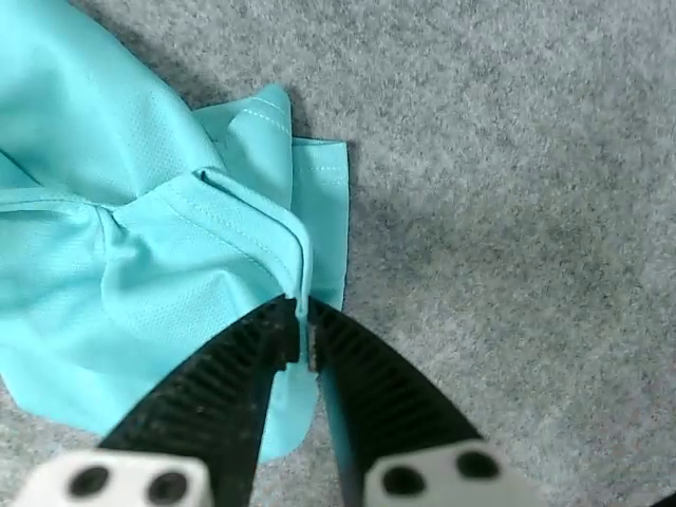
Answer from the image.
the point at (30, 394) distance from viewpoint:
7.4 inches
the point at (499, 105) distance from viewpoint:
8.5 inches
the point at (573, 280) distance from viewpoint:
9.6 inches
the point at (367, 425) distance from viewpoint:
3.6 inches
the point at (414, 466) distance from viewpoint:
3.0 inches
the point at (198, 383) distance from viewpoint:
3.9 inches
